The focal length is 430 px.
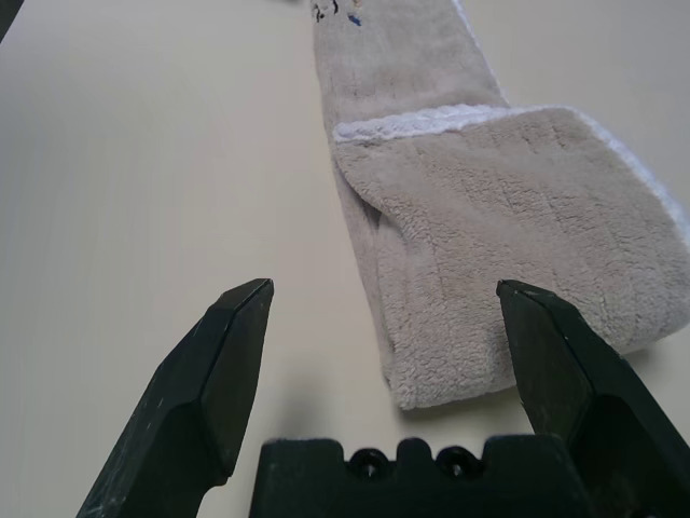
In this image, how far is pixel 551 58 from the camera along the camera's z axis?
0.910ft

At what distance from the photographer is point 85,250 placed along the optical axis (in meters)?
0.171

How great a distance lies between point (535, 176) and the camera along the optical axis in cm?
13.9

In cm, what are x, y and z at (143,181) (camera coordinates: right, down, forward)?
(-8.9, -3.5, 19.3)

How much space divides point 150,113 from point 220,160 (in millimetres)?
48

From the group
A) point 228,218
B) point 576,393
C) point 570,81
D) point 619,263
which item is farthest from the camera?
point 570,81

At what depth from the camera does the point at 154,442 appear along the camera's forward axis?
0.216 ft

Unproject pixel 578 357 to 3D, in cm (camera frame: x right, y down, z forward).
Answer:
(4.5, 1.9, 8.0)

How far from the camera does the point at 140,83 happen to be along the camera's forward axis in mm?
228

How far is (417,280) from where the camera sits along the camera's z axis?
0.121 metres

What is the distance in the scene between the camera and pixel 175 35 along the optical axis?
0.255m

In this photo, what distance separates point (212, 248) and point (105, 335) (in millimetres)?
52

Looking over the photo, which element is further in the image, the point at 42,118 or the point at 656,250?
the point at 42,118

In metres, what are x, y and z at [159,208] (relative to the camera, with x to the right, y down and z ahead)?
(-0.080, -0.022, 0.187)

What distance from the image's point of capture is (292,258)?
0.599 ft

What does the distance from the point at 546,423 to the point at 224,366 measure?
0.224 feet

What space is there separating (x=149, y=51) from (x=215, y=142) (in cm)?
8.4

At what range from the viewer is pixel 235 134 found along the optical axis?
21.7 centimetres

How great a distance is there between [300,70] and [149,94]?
0.086m

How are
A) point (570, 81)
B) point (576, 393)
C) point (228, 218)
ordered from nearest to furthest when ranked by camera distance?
point (576, 393) → point (228, 218) → point (570, 81)

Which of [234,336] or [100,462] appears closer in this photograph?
[234,336]

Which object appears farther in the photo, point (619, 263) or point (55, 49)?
point (55, 49)

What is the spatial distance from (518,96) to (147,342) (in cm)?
23.6
